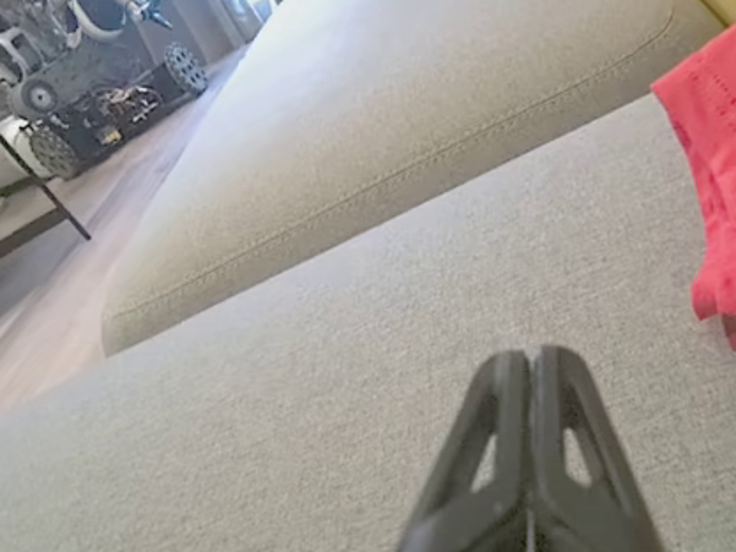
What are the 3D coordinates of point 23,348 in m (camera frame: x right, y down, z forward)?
(-0.738, 0.161, 2.047)

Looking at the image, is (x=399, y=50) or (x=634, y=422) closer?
(x=634, y=422)

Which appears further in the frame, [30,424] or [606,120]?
[30,424]

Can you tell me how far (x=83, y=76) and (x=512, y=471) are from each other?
3.652 metres

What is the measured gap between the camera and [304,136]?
0.737 metres

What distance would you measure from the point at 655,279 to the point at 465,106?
397 mm

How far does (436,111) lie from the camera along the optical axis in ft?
2.169

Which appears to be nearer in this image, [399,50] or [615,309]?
[615,309]

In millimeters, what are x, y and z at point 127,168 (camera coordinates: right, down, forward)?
(-778, -354, 3079)

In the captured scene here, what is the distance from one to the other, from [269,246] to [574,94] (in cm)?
25.4

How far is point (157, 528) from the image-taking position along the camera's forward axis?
12.66 inches

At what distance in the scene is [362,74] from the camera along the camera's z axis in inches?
31.42

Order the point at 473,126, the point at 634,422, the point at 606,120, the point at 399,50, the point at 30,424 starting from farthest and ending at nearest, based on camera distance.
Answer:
the point at 399,50
the point at 473,126
the point at 30,424
the point at 606,120
the point at 634,422

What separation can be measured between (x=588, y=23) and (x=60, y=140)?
312.0 centimetres

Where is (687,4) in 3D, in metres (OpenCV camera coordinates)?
(0.239, -0.206, 0.631)

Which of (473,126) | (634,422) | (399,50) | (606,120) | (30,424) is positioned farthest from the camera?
(399,50)

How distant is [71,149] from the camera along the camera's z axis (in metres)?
3.459

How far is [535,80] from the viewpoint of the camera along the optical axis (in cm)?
62.9

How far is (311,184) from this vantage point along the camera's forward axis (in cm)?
68.5

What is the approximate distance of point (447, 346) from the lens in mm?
308

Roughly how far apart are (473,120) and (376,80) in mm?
146

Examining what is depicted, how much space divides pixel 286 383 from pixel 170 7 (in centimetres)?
379.3

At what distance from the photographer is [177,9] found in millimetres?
3887
